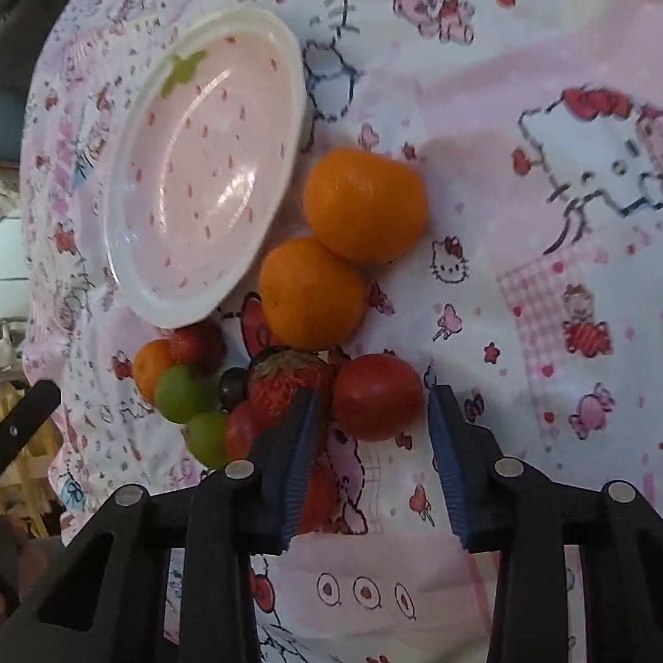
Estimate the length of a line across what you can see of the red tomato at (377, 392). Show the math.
Actual span ~ 3.0 cm
Edge pixels: (377, 354), (377, 440)
Span in the image = 440 - 354 = 86 px
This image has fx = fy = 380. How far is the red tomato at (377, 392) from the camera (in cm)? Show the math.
Distance = focal length * actual span / span in the image = 380 * 3.0 / 86 = 13.3 cm
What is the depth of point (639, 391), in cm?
9.0
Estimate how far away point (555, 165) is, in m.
0.10
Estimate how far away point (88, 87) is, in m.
0.30
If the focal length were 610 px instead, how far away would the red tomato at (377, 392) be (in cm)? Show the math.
Distance = focal length * actual span / span in the image = 610 * 3.0 / 86 = 21.3 cm
